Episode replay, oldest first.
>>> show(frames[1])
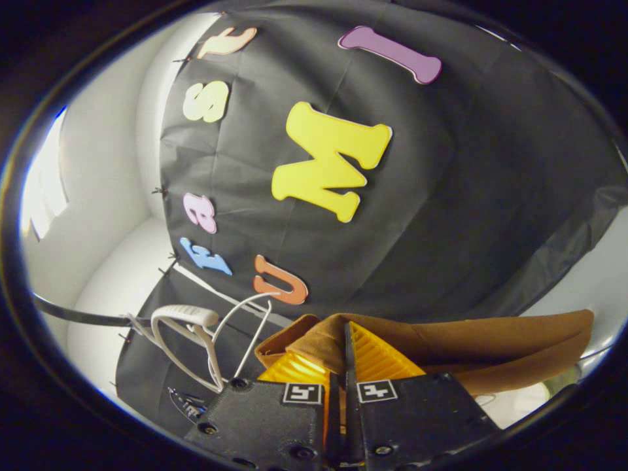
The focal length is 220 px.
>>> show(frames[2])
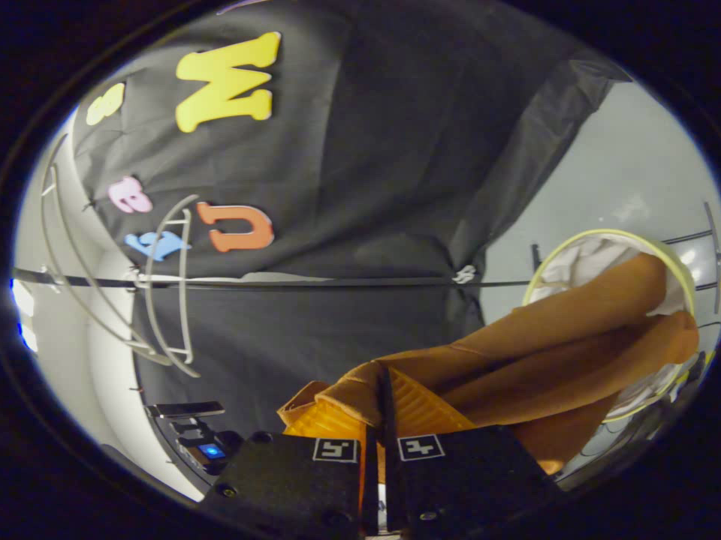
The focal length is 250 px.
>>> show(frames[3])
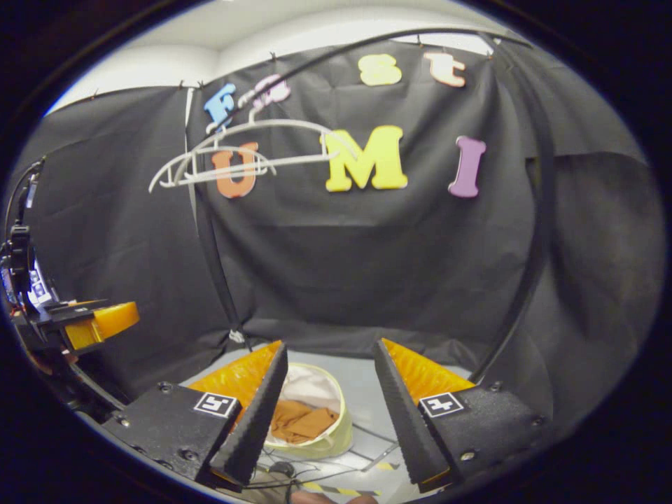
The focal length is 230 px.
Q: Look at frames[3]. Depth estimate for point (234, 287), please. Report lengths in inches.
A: Approx. 47.0 inches
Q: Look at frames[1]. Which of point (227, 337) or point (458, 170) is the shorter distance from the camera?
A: Point (458, 170)
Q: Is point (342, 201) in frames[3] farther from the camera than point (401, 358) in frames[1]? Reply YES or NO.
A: YES
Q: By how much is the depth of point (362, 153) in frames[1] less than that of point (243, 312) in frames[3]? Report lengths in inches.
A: 29.3 inches
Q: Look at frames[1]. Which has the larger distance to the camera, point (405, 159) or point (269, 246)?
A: Point (269, 246)
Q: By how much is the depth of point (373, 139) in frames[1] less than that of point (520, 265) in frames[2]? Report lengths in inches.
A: 14.3 inches
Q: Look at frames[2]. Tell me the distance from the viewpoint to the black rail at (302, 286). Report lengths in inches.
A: Approx. 35.4 inches
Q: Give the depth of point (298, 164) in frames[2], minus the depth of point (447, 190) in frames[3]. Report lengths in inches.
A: -8.2 inches
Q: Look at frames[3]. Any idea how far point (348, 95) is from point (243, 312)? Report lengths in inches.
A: Approx. 57.2 inches
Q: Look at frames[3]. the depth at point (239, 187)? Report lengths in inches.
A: Approx. 38.0 inches
